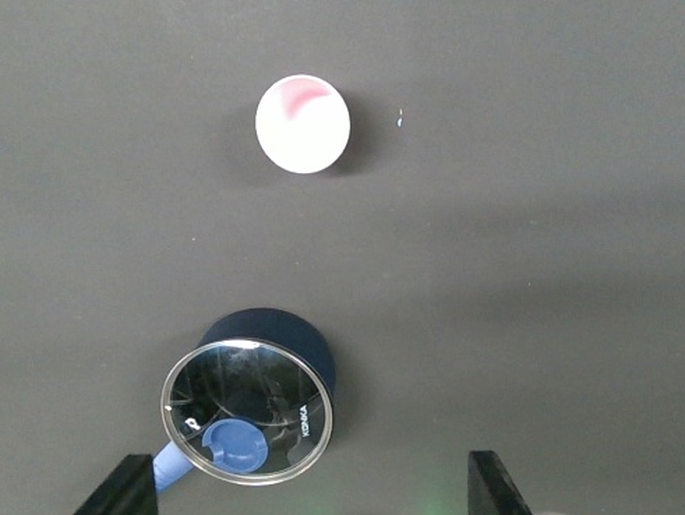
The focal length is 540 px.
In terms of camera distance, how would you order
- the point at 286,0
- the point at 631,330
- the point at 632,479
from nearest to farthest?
the point at 286,0, the point at 631,330, the point at 632,479

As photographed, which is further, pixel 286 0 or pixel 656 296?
pixel 656 296

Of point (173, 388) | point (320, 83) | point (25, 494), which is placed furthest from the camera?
point (25, 494)

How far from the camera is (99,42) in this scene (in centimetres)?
50.4

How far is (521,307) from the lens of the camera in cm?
55.7

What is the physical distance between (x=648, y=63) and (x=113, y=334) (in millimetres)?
596

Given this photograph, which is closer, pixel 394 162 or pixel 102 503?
pixel 102 503

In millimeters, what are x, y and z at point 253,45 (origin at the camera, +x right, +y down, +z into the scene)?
(-80, -190, 495)

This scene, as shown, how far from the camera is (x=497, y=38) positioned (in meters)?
0.478

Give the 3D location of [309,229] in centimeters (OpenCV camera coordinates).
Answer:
(-3.4, -2.8, 54.7)

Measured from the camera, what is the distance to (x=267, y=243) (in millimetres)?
555

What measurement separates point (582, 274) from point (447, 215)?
151 mm

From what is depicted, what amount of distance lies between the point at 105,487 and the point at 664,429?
64.0 centimetres

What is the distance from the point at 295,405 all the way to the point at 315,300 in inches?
4.40

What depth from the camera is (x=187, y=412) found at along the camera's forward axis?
535 mm

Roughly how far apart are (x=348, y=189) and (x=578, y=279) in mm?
250

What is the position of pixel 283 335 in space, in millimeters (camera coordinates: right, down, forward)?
(-57, 77, 529)

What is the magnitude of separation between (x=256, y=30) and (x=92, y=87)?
166 mm

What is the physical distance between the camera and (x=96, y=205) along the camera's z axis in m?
0.554

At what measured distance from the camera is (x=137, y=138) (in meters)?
0.530

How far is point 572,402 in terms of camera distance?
589mm

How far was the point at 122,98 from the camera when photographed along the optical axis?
0.518 metres
